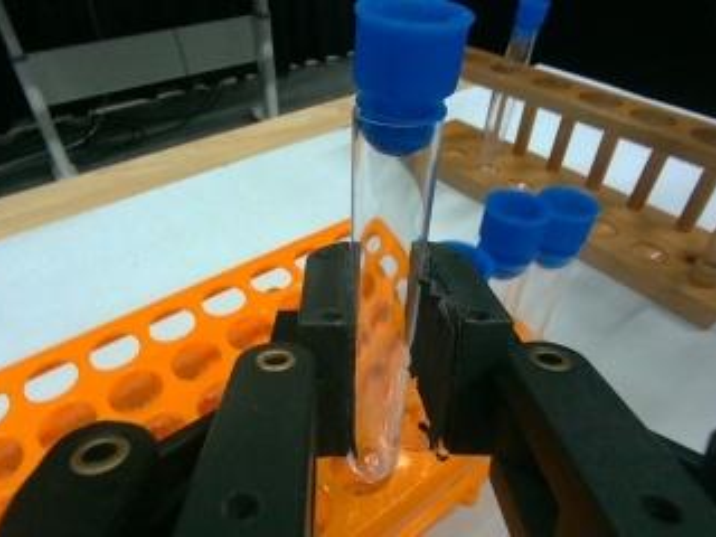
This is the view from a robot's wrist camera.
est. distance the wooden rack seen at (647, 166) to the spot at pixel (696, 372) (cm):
12.7
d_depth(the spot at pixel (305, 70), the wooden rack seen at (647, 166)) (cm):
204.7
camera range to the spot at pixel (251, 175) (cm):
36.9
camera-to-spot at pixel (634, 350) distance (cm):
24.6
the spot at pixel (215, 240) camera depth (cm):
30.7
